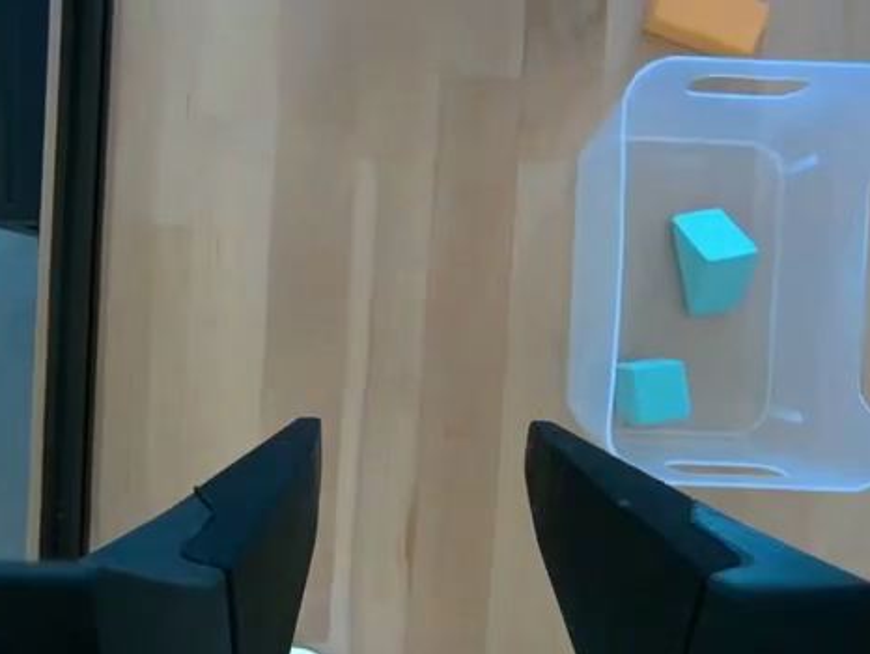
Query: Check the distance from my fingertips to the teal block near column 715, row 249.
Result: Roughly 29.0 cm
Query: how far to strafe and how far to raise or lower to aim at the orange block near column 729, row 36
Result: 19.3 cm right; 10.4 cm up
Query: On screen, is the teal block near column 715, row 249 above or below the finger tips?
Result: Above
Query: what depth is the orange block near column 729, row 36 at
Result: Roughly 34.2 cm
